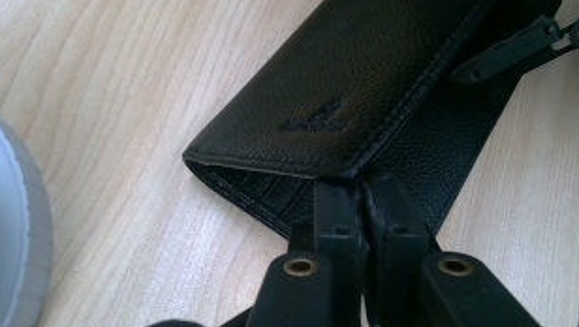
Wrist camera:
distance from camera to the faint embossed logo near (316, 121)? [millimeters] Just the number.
111
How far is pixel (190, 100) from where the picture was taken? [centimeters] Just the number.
18.1
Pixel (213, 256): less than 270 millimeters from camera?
yes
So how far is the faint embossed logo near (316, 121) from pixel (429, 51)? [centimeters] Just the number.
3.4
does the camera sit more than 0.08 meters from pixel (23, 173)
yes
